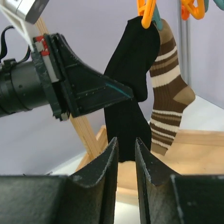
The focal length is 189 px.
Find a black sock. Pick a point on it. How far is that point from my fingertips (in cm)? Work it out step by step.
Where the fingertips would meet: pixel (126, 142), depth ≈ 14.9 cm
Black sock: pixel (129, 72), depth ≈ 26.4 cm
Ahead = object depth − fingertip depth = 26.4 − 14.9 = 11.5 cm
Right of the fingertips ≈ 0.3 cm
Down from the fingertips ≈ -8.2 cm
Total distance = √(ahead² + right² + down²) = √(11.5² + 0.3² + (-8.2)²) = 14.1 cm
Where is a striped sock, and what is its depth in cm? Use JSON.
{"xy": [168, 96], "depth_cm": 41.5}
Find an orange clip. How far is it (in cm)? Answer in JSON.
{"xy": [145, 10], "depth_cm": 25.4}
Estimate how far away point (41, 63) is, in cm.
19.7
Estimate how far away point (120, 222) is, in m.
0.456
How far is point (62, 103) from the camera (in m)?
0.221
